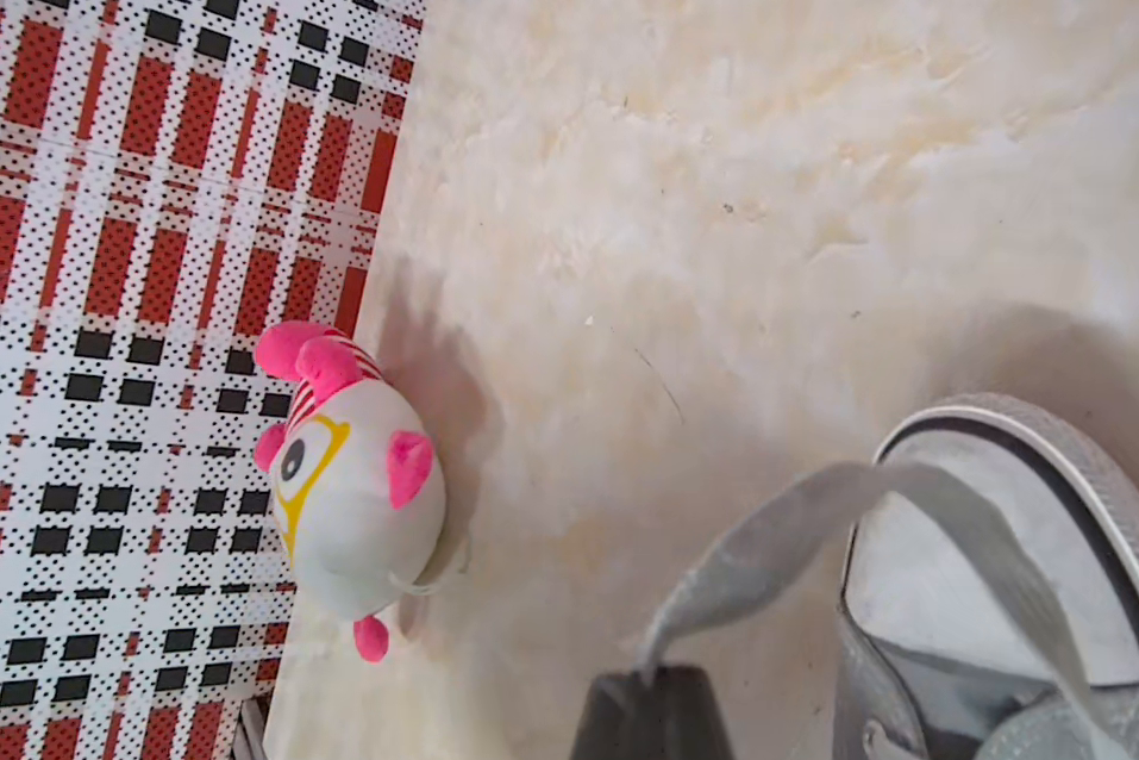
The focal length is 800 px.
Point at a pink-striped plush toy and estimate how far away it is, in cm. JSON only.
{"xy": [351, 466], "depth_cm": 42.4}
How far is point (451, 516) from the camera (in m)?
0.46
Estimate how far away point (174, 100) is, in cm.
61.3
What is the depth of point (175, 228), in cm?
62.7
